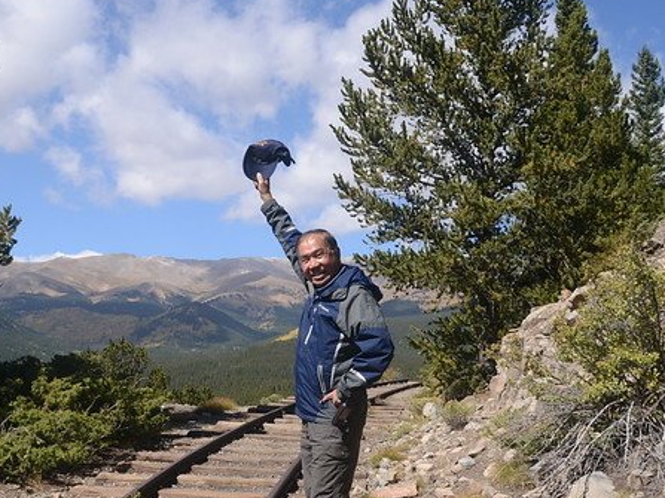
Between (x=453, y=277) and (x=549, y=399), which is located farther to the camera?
(x=453, y=277)

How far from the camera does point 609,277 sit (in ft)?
23.9

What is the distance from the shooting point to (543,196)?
1336cm

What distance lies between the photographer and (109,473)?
327 inches

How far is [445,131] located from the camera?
14.3 metres

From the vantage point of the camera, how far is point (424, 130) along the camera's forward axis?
14482 millimetres

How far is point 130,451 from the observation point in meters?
9.80

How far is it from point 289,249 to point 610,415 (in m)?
3.54

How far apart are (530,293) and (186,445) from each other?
6.86 metres

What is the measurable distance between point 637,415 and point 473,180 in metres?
8.14

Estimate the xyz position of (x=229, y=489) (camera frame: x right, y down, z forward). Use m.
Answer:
(-1.18, 2.78, 7.83)

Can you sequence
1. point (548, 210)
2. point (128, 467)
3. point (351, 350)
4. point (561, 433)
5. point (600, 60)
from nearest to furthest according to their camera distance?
1. point (351, 350)
2. point (561, 433)
3. point (128, 467)
4. point (548, 210)
5. point (600, 60)

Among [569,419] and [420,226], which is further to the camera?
[420,226]

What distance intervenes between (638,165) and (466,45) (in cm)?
565

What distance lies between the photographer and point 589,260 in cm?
1269

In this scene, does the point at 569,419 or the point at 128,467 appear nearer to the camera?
the point at 569,419

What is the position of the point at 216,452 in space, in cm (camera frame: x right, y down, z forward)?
(-169, 297, 991)

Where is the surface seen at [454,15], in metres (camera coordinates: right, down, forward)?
(2.35, -4.60, 14.76)

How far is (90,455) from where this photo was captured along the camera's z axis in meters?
8.99

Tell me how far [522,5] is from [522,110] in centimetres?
260

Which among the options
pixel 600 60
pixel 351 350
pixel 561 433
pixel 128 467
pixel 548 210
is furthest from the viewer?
pixel 600 60

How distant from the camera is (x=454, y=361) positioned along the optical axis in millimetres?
13924

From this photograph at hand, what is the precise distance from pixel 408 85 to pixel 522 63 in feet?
7.02
